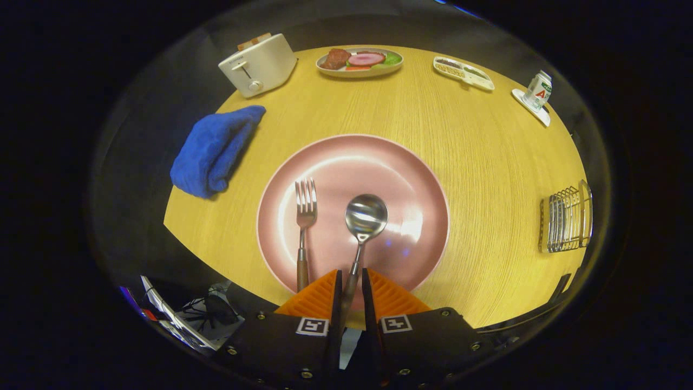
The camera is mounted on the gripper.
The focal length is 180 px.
**Question:** ok so the table near x=460, y=124 and the blue cloth near x=214, y=149, which one is further away from the camera in this shot
**Answer:** table

**Question:** ok so the pink plate near x=417, y=178 and point x=314, y=305, which one is further away from the camera in this shot
**Answer:** pink plate near x=417, y=178

**Question:** ok so point x=253, y=206 and point x=472, y=300, which one is further away from the camera in this shot
**Answer:** point x=253, y=206

**Question:** Checking: how far is point x=472, y=300 from the table near x=460, y=124 (m)? Just the number.
**Answer:** 0.248

**Question:** Could you estimate how far point x=355, y=237 is from the camera (m)? Just the number.
**Answer:** 0.151

